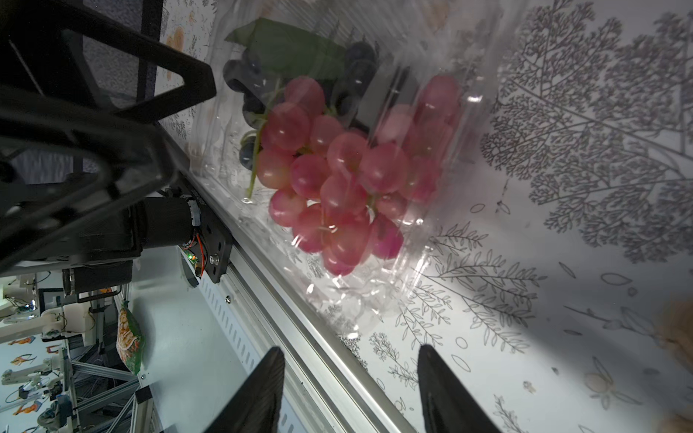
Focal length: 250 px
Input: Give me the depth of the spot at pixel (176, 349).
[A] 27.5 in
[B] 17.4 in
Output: [B] 17.4 in
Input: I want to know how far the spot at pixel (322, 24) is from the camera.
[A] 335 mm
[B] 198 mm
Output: [B] 198 mm
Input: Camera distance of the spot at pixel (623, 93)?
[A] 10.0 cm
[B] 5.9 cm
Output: [A] 10.0 cm
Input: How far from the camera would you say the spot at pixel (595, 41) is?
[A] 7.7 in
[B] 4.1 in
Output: [B] 4.1 in
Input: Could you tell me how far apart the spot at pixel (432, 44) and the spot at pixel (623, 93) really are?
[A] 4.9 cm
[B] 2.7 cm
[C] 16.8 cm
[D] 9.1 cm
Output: [D] 9.1 cm
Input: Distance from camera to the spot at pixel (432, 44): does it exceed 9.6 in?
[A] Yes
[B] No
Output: [B] No
